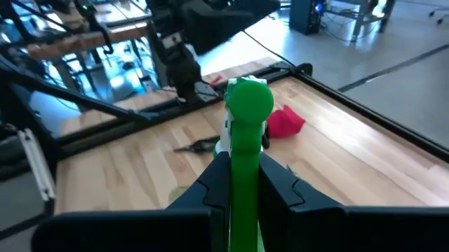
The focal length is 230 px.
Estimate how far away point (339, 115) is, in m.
0.599
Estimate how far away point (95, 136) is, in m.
0.584
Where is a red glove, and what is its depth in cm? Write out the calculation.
Location: (284, 122)
Edges: (268, 132), (298, 115)
Apparent span = sqrt((298 - 268)**2 + (132 - 115)**2) = 34 px
Real span ~ 8.1 cm
Depth = focal length * real span / apparent span = 230 * 8.1 / 34 = 54.8 cm
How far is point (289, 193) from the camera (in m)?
0.065
